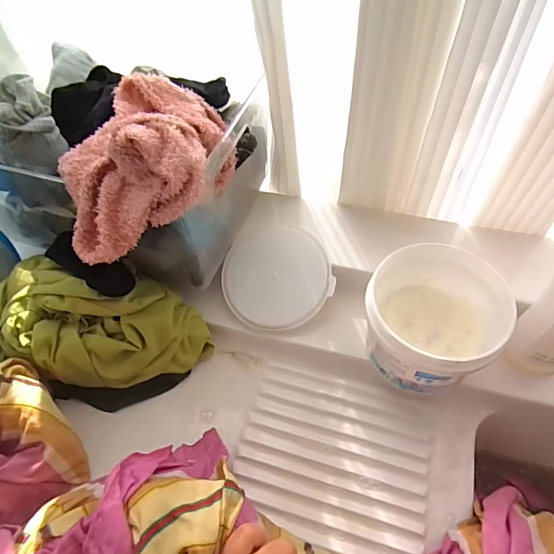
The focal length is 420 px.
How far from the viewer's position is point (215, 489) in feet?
1.008

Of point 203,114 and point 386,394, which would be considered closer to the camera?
point 203,114

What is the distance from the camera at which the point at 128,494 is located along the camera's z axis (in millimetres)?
300

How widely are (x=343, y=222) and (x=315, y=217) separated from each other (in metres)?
0.037

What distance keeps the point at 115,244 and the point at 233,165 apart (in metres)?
0.154

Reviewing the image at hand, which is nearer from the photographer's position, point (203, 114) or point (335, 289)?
point (203, 114)

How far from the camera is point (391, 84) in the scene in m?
0.364

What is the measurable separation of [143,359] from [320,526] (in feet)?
0.752

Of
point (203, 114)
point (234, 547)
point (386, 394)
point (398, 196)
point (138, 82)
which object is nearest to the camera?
point (234, 547)

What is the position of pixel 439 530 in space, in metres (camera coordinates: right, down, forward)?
(0.146, 0.228, 0.374)

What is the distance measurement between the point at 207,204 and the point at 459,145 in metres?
0.256

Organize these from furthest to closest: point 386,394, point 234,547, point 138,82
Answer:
point 386,394 > point 138,82 > point 234,547

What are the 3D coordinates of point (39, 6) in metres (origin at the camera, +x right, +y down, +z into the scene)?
(-0.303, -0.347, 0.533)

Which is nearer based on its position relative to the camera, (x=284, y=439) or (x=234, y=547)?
(x=234, y=547)

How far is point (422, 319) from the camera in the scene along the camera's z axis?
46.4 cm

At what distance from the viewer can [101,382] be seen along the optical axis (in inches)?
17.05

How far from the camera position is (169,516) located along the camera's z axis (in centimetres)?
28.6

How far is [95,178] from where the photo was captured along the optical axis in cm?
33.8

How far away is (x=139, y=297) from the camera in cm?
42.8

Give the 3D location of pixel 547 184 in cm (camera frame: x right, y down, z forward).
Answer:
(27.5, -9.4, 42.3)

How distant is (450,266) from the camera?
425 mm

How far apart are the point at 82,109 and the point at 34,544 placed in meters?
0.413

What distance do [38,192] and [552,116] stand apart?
49.6cm
